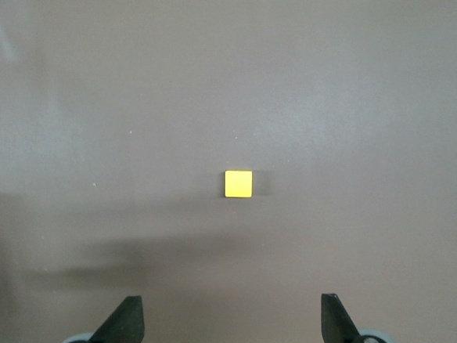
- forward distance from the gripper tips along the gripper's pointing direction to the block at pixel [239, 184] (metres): 0.405
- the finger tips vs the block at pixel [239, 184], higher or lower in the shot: lower
